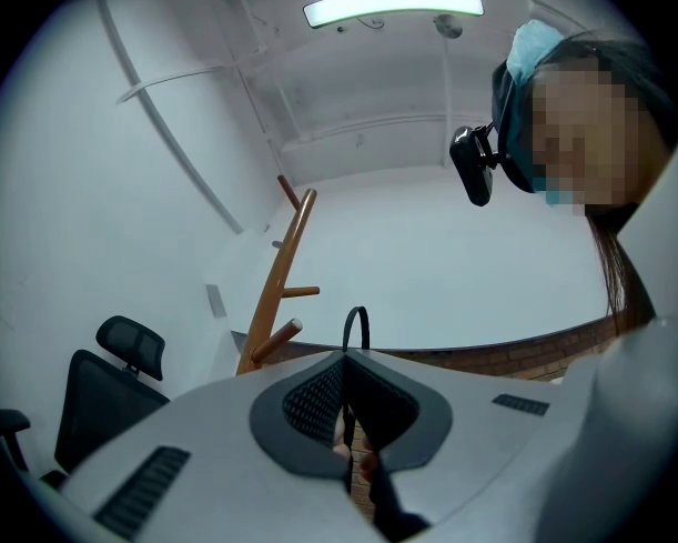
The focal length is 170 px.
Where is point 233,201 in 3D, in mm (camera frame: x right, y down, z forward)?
(-787, -525, 1079)

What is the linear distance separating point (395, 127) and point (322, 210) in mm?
1044

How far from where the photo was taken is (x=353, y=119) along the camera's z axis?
1275 millimetres

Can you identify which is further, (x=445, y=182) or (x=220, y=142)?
(x=445, y=182)

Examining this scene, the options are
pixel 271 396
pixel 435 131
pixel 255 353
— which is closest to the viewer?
pixel 271 396

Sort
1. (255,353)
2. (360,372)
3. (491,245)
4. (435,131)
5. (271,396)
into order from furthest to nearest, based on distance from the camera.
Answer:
(435,131) → (491,245) → (255,353) → (360,372) → (271,396)

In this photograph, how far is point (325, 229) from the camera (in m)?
1.218

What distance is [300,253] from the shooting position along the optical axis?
3.723 ft

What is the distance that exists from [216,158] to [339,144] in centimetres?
110.3

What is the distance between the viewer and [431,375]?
2.64 inches

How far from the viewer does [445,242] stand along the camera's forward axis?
0.894 meters

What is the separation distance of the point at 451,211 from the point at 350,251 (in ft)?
2.566

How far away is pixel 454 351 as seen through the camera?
26.67 inches

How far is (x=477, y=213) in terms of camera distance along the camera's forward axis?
0.958 metres

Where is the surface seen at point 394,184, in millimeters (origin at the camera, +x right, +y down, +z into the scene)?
(492, -768, 1351)

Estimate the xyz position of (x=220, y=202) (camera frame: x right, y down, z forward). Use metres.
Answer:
(-0.823, -0.480, 0.972)

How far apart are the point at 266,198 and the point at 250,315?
109.2cm

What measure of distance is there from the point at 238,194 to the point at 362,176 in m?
1.185

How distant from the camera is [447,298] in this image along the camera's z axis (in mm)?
722

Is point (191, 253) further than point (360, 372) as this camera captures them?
Yes

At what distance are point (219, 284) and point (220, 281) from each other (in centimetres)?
2.7

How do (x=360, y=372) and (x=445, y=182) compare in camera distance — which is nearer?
(x=360, y=372)

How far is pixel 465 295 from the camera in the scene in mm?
702
